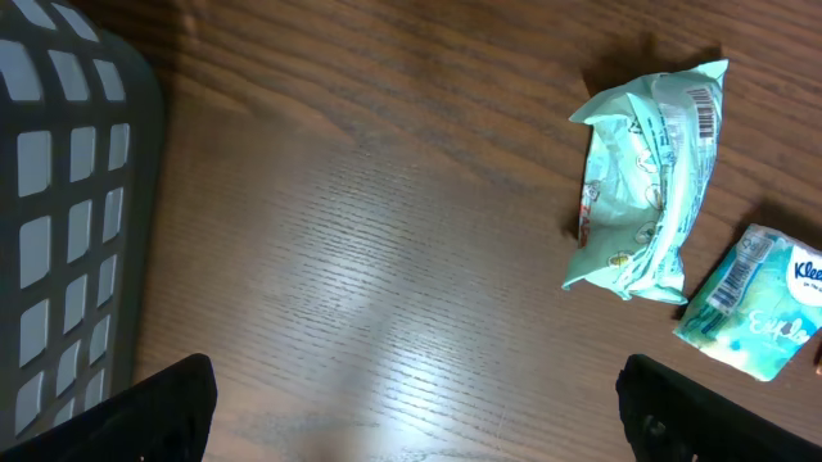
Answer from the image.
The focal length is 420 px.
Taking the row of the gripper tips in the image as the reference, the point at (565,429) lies below it.
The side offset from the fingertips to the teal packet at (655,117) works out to 10.7 centimetres to the right.
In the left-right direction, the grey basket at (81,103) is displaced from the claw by 12.8 centimetres to the left.
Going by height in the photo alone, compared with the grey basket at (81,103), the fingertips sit lower.
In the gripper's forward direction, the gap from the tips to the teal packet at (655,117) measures 11.5 centimetres.
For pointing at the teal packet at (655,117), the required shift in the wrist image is up.
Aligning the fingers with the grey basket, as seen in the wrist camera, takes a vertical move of 4.7 centimetres up.
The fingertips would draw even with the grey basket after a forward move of 9.4 centimetres.
